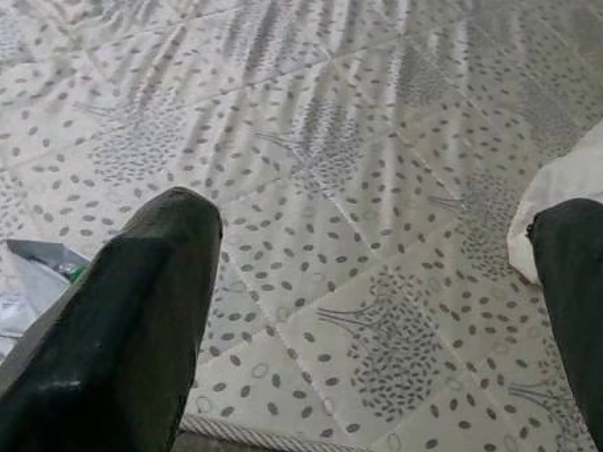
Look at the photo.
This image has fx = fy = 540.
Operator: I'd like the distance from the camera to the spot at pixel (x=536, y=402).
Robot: Roughly 39cm.
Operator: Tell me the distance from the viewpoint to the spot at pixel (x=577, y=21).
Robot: Roughly 65cm.
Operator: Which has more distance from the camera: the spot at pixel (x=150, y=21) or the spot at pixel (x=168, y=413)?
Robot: The spot at pixel (x=150, y=21).
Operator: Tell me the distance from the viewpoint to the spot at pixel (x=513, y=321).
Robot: Roughly 42cm.
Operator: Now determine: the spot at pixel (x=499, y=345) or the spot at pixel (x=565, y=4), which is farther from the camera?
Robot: The spot at pixel (x=565, y=4).
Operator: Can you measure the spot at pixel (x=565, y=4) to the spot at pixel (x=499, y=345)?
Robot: Roughly 49cm.
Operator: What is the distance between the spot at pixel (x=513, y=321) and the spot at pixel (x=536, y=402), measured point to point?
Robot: Roughly 6cm.
